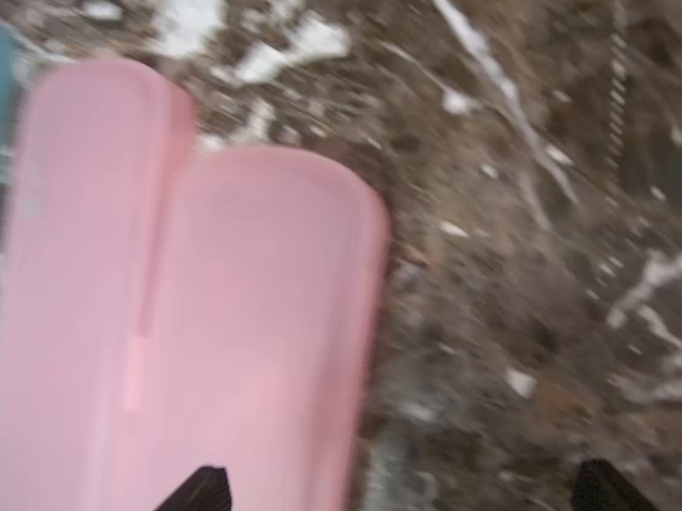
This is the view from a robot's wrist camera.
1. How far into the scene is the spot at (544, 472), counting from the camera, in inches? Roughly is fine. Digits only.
4
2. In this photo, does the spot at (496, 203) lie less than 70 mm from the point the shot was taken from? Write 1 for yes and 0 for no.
0
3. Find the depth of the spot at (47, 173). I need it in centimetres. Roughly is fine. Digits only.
18
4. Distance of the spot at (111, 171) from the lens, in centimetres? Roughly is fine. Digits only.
17
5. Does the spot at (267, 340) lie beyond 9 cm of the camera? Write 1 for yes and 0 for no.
1
